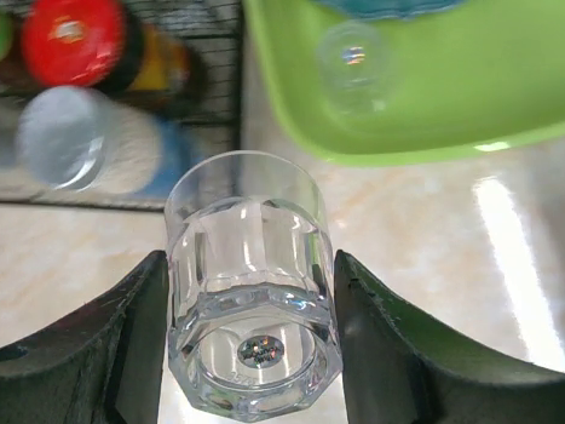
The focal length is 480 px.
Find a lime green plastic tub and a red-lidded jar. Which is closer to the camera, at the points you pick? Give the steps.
Lime green plastic tub: pixel (548, 55), depth ≈ 35.7 cm
Red-lidded jar: pixel (82, 39), depth ≈ 27.2 cm
Compare the depths: 27.2 < 35.7
Closer to the camera: red-lidded jar
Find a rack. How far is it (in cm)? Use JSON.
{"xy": [199, 24], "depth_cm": 40.0}
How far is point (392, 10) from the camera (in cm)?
36.8
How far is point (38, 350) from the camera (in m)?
0.075
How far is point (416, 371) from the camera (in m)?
0.073
